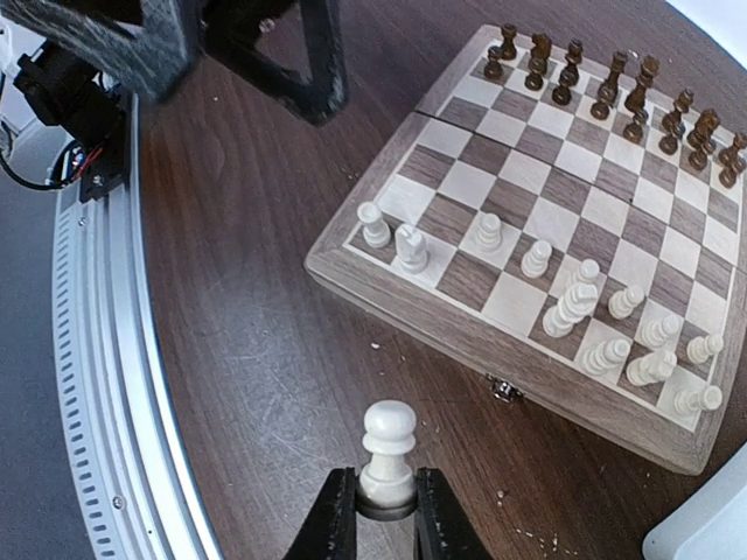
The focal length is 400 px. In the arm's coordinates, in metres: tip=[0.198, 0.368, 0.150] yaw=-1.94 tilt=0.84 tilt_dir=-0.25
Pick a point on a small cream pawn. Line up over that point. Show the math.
Small cream pawn: pixel (385, 481)
Spot straight below the gripper: (385, 488)
Offset right in the picture ~ 0.002 m
Offset up in the picture ~ 0.004 m
Picture right, in the arm's axes = (cos(yaw), sin(yaw)) = (cos(-1.94), sin(-1.94)) = (-0.361, -0.933)
Picture up, in the arm's axes = (-sin(yaw), cos(yaw)) = (0.933, -0.361)
Move = offset right * picture right + offset up * picture up = 0.002 * (-0.361, -0.933) + 0.004 * (0.933, -0.361) = (0.003, -0.003) m
Target = tip + move = (0.198, 0.368) + (0.003, -0.003) = (0.201, 0.365) m
Length of the move = sqrt(0.003**2 + (-0.003)**2) = 0.004 m
Lined up before the move (within 0.02 m)? 0.004 < 0.02, so yes
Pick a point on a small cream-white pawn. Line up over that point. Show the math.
Small cream-white pawn: pixel (623, 302)
Spot straight below the gripper: (385, 488)
Offset right in the picture ~ 0.124 m
Offset up in the picture ~ 0.077 m
Picture right, in the arm's axes = (cos(yaw), sin(yaw)) = (cos(-1.94), sin(-1.94)) = (-0.361, -0.933)
Picture up, in the arm's axes = (-sin(yaw), cos(yaw)) = (0.933, -0.361)
Move = offset right * picture right + offset up * picture up = 0.124 * (-0.361, -0.933) + 0.077 * (0.933, -0.361) = (0.027, -0.143) m
Target = tip + move = (0.198, 0.368) + (0.027, -0.143) = (0.225, 0.225) m
Length of the move = sqrt(0.027**2 + (-0.143)**2) = 0.146 m
Lined up before the move (within 0.02 m)? 0.146 >= 0.02, so no
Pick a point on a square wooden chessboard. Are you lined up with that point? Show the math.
Square wooden chessboard: pixel (483, 146)
Spot straight below the gripper: (385, 488)
Offset right in the picture ~ 0.059 m
Offset up in the picture ~ 0.202 m
Picture right, in the arm's axes = (cos(yaw), sin(yaw)) = (cos(-1.94), sin(-1.94)) = (-0.361, -0.933)
Picture up, in the arm's axes = (-sin(yaw), cos(yaw)) = (0.933, -0.361)
Move = offset right * picture right + offset up * picture up = 0.059 * (-0.361, -0.933) + 0.202 * (0.933, -0.361) = (0.167, -0.128) m
Target = tip + move = (0.198, 0.368) + (0.167, -0.128) = (0.365, 0.240) m
Length of the move = sqrt(0.167**2 + (-0.128)**2) = 0.210 m
Lined up (within 0.02 m)? 0.210 >= 0.02, so no
